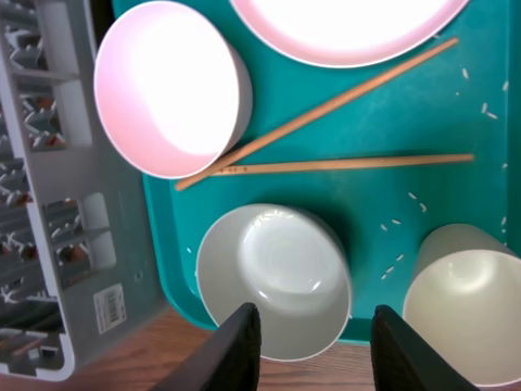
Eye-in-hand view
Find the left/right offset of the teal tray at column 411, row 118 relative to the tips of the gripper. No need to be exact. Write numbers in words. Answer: right: seven centimetres
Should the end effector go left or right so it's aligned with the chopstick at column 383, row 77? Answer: right
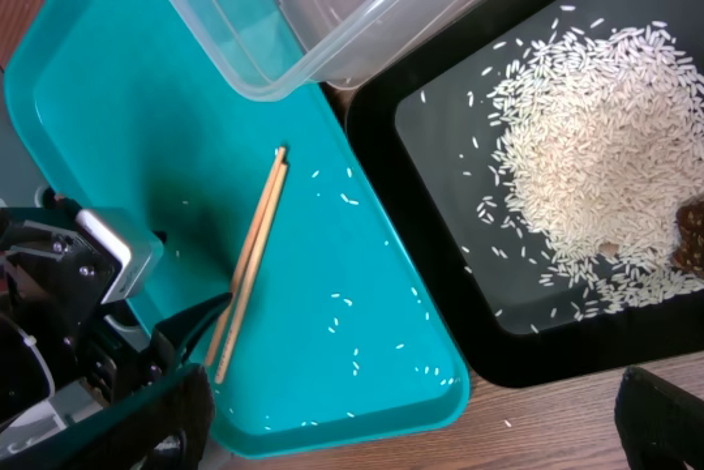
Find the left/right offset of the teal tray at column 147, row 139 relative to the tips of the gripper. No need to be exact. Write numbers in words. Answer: left: twenty-two centimetres
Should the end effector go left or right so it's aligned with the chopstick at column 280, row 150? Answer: left
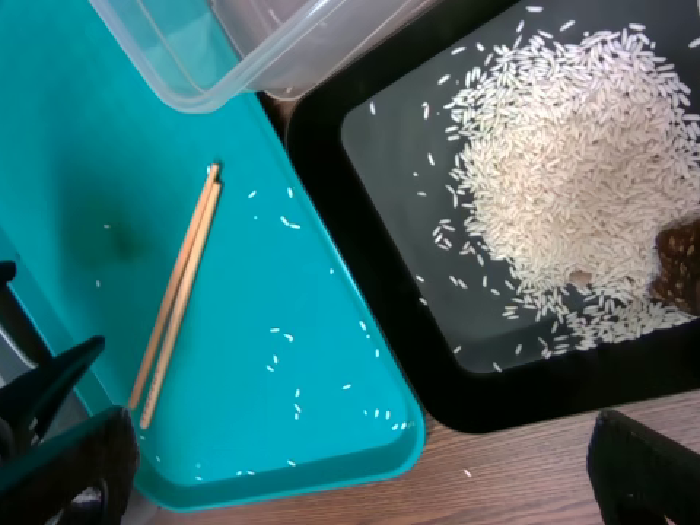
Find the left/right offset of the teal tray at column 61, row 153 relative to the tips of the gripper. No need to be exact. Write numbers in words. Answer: left: twenty-two centimetres
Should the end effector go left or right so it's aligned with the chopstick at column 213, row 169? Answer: left
